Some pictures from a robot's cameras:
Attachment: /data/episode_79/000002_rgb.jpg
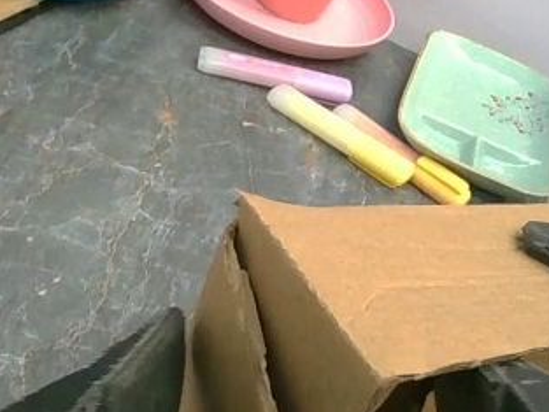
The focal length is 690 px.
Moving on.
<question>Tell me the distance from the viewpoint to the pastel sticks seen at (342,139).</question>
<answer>48.2 centimeters.</answer>
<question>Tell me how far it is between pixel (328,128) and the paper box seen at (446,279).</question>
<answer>36.6 centimeters.</answer>
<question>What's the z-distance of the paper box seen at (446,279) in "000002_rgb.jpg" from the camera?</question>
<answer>12.6 centimeters.</answer>
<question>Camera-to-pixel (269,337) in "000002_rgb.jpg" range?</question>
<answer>12.4 centimeters.</answer>
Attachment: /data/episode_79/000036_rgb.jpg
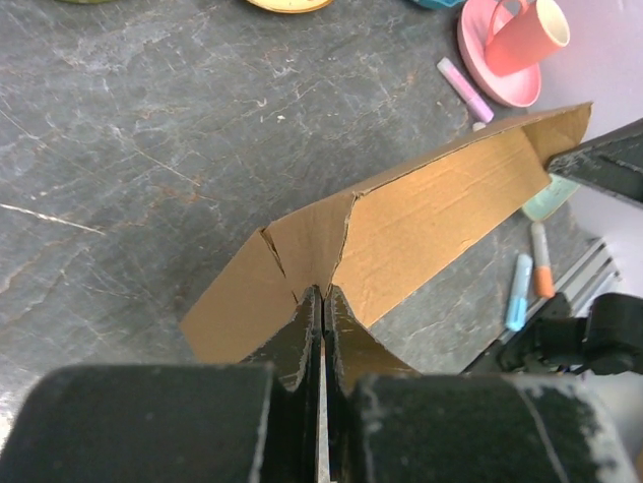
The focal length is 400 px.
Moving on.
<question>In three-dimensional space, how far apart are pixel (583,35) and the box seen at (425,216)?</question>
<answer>64.0 centimeters.</answer>
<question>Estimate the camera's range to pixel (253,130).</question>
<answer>40.2 centimeters.</answer>
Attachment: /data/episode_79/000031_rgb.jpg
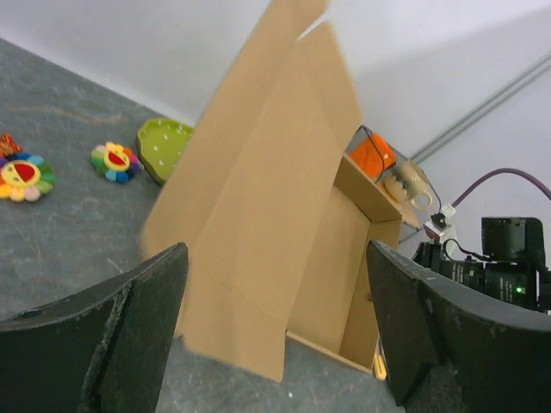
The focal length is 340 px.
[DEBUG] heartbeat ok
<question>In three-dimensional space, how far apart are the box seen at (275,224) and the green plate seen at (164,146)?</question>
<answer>39.5 centimeters.</answer>
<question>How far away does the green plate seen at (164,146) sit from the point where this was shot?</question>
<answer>64.4 centimeters.</answer>
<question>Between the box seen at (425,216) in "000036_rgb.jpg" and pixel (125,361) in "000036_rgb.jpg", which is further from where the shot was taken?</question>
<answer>Pixel (125,361) in "000036_rgb.jpg".</answer>
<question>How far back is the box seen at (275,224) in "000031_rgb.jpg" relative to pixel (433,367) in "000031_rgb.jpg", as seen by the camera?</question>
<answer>25.8 centimeters.</answer>
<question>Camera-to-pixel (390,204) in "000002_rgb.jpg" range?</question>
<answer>46.4 centimeters.</answer>
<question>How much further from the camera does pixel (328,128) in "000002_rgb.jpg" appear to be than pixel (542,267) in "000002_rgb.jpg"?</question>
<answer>34.4 centimeters.</answer>
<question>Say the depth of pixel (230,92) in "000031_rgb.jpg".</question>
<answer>26.6 centimeters.</answer>
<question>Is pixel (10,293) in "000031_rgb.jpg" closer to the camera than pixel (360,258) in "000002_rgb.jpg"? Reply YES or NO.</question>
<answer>NO.</answer>
